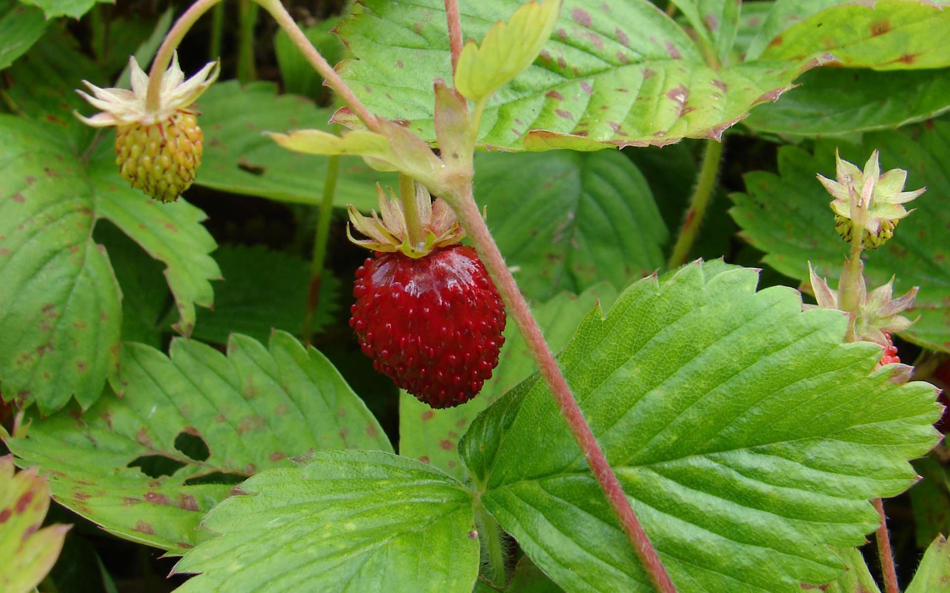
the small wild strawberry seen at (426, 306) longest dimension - 1.9 centimeters.
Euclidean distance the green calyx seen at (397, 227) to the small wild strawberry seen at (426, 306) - 0.8 centimeters.
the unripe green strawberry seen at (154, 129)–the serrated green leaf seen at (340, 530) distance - 3.6 centimeters.
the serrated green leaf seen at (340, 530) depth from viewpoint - 10.3 centimeters.
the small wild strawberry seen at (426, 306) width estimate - 1.2 centimeters.
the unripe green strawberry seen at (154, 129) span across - 0.9 centimeters.
